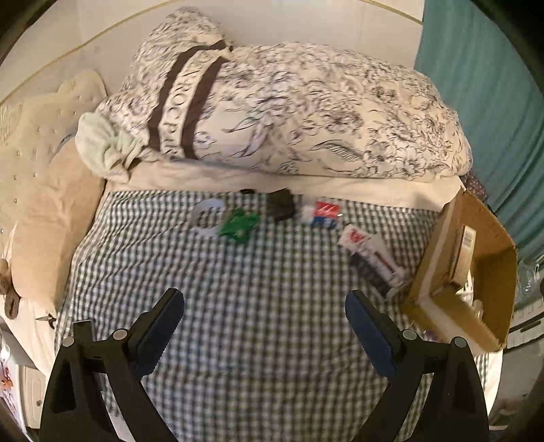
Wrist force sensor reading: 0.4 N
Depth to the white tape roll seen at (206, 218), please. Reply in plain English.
About 44.9 cm.
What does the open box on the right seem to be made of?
Brown cardboard
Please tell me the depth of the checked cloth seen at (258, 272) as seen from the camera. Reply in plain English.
Somewhere near 38.1 cm.
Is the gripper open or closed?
The gripper is open.
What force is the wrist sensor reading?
The wrist force sensor reads 0.4 N.
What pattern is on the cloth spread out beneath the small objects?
A small dark and white check
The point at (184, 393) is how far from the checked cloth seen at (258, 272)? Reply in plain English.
The distance is about 27.2 cm.
